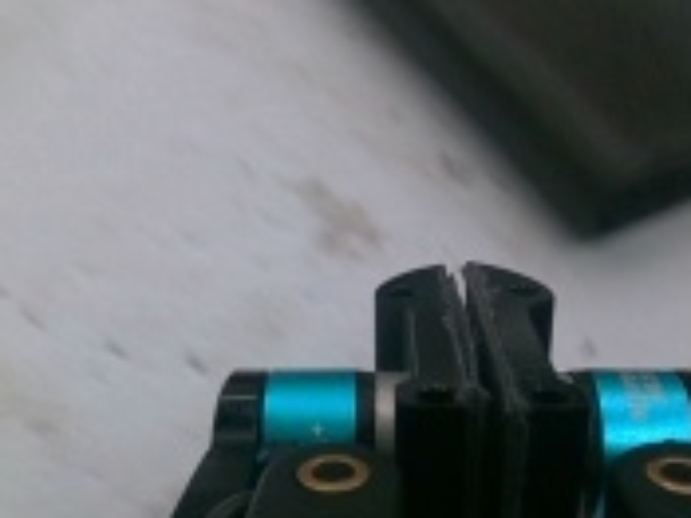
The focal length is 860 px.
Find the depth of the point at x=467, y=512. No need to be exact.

About 0.08 m.

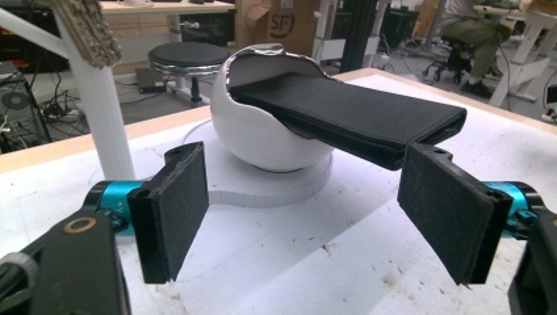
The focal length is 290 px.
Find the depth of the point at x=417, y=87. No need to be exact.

About 0.64 m.

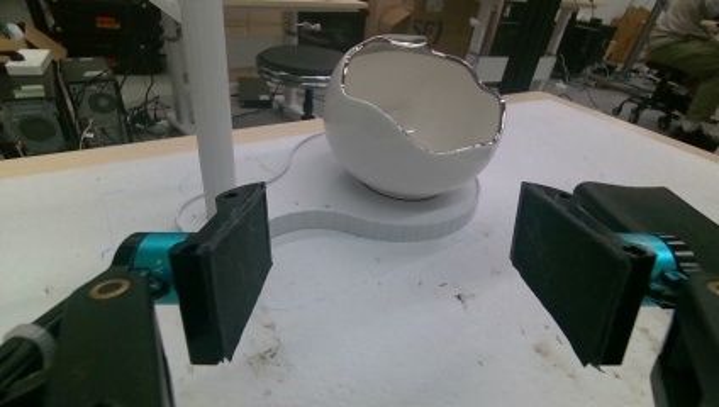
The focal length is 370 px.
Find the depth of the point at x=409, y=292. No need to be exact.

About 0.23 m.

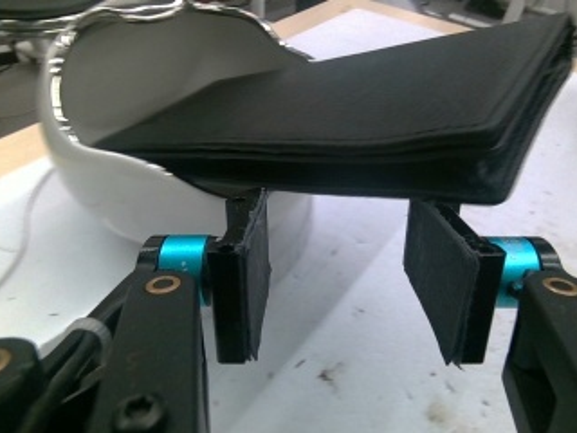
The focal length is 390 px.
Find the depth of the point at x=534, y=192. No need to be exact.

About 0.29 m.

